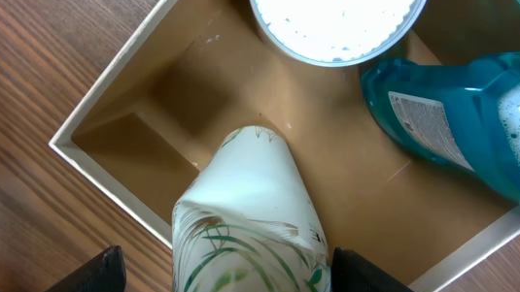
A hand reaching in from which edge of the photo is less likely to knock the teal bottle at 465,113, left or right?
left

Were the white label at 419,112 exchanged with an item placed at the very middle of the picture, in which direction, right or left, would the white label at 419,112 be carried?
left

